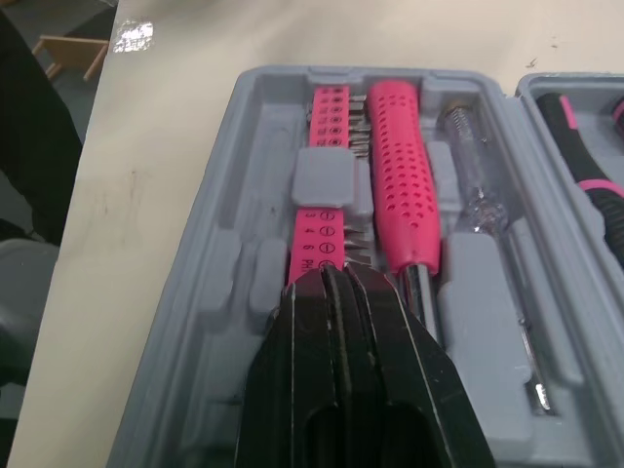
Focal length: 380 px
Is it more than 20 cm from the camera to the pink-handled driver at column 399, row 185?
Options: Yes | No
Answer: No
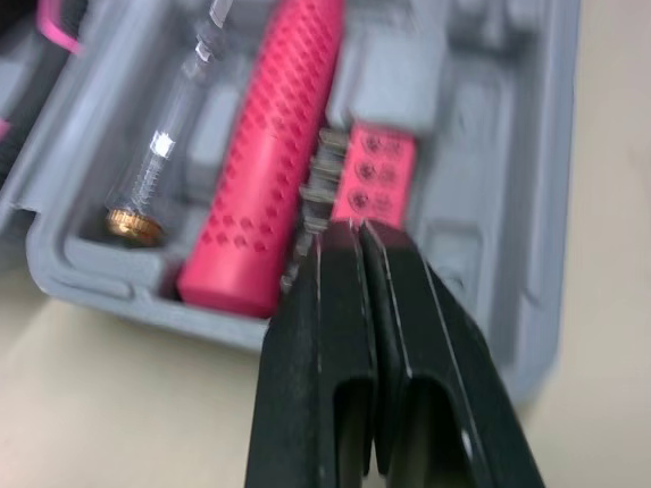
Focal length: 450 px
Is it more than 7.7 cm from the camera to the pink bit holder at column 378, row 173?
Options: No | Yes
Answer: Yes
